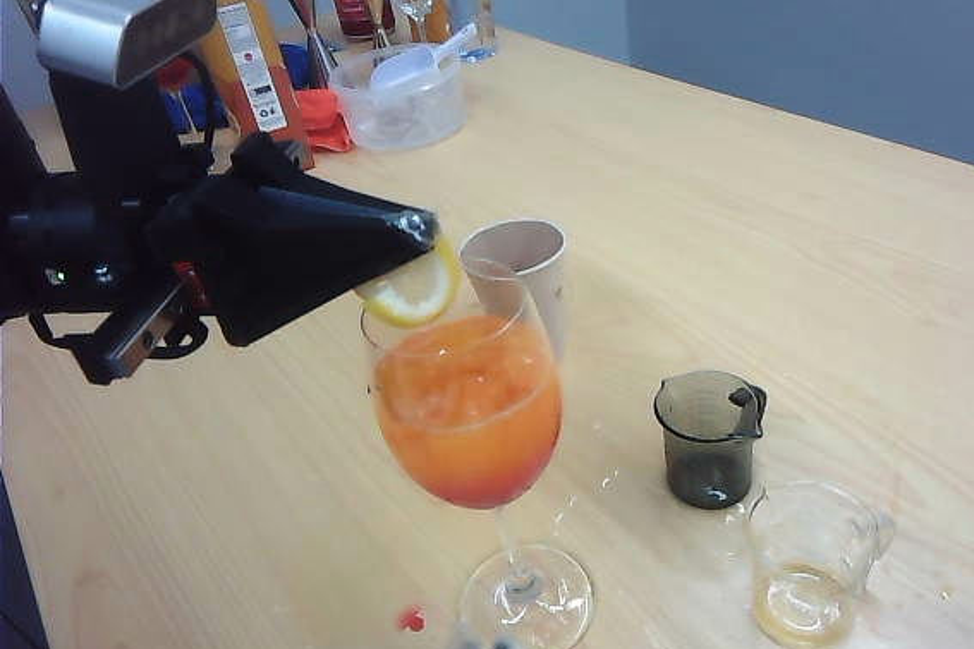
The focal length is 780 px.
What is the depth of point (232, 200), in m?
0.291
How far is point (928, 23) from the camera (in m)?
1.598
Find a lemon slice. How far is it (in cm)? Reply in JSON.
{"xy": [409, 296], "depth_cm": 31.8}
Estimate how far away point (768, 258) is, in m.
0.649
